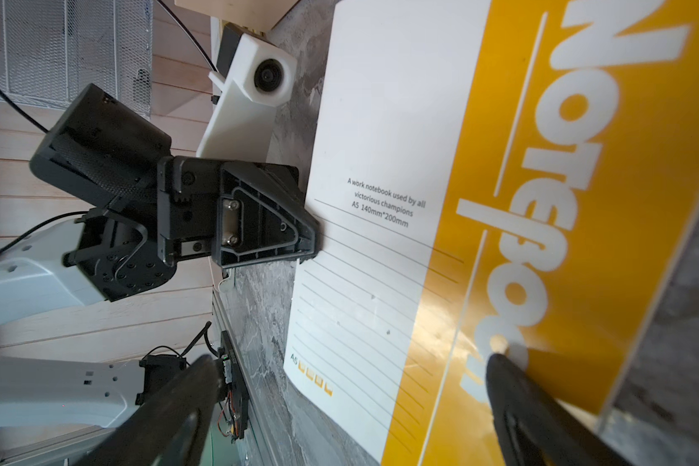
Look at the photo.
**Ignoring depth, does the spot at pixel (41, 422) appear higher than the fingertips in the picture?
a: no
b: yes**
a: no

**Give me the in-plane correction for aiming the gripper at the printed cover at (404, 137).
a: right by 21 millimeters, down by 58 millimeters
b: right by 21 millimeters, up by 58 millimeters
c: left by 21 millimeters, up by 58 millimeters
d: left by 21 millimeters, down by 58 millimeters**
b: right by 21 millimeters, up by 58 millimeters

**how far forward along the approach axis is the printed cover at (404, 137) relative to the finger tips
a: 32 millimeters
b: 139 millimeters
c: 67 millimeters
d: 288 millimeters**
c: 67 millimeters

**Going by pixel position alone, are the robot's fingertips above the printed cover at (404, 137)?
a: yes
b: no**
b: no

